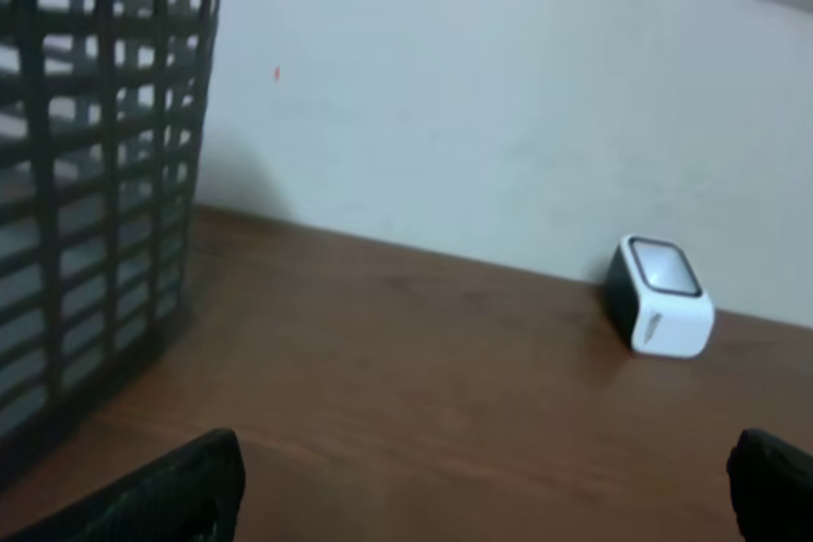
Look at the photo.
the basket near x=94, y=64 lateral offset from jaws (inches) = 7 left
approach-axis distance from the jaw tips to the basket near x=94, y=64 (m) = 0.16
